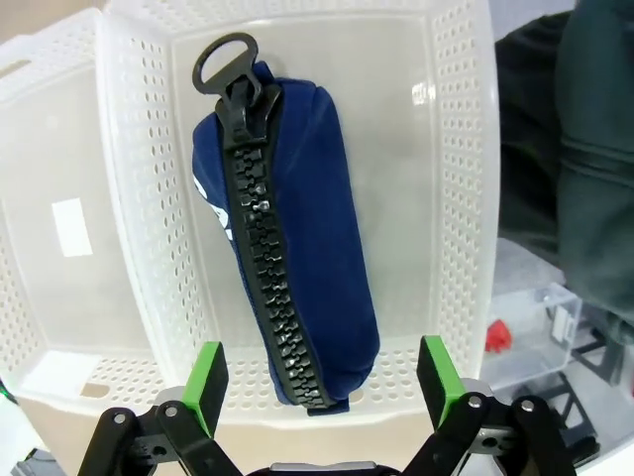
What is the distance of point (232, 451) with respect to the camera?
343 millimetres

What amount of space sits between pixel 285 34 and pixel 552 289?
1.443m

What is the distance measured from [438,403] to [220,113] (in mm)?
154

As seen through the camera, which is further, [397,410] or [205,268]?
[205,268]

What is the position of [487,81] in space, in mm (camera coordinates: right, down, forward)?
(90, -88, 166)

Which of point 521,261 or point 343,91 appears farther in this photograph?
point 521,261

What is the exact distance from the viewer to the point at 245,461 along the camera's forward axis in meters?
0.348

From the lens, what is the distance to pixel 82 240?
0.860 ft

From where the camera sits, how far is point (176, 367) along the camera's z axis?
224 millimetres

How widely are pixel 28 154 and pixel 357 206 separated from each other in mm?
291

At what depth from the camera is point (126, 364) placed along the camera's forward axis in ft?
0.938

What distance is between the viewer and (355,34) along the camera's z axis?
0.214 m

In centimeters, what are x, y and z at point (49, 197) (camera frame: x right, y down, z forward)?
(-23.8, -4.1, 24.9)

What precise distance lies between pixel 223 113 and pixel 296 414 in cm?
19.8

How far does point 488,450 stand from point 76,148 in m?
0.321

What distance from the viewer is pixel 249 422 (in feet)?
0.754

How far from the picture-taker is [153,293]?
20.6 cm

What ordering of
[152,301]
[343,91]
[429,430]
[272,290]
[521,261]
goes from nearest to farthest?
[272,290] → [152,301] → [343,91] → [429,430] → [521,261]

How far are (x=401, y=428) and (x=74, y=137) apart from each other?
407mm

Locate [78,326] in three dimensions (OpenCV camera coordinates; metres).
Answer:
(-0.238, 0.080, 0.290)

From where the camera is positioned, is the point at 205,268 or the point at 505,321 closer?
the point at 205,268

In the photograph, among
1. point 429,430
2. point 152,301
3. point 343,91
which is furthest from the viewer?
point 429,430

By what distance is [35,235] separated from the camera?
0.853 feet
